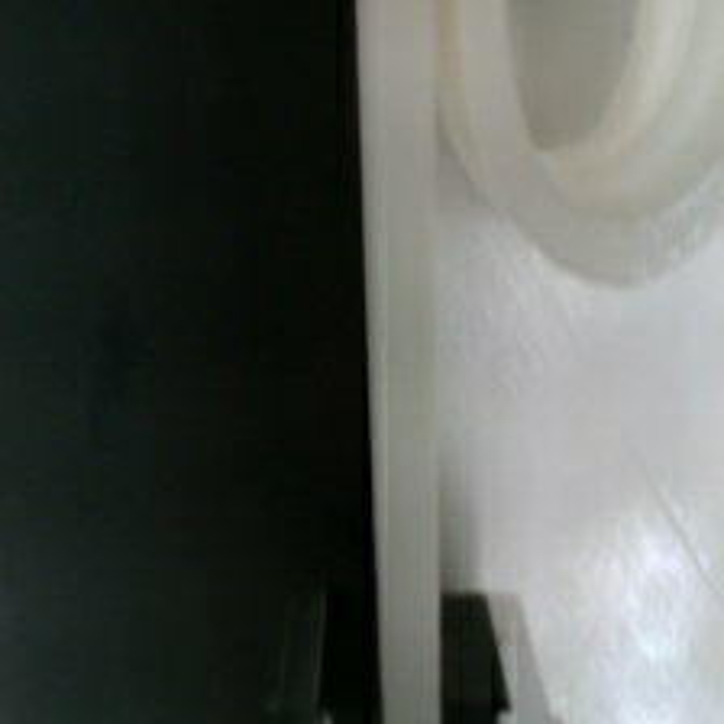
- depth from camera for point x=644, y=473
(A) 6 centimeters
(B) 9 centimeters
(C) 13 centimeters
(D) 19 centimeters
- B
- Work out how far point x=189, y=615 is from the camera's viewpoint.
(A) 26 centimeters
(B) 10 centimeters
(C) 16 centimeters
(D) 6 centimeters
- B
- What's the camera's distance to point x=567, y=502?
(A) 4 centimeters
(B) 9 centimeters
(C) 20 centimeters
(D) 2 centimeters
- B
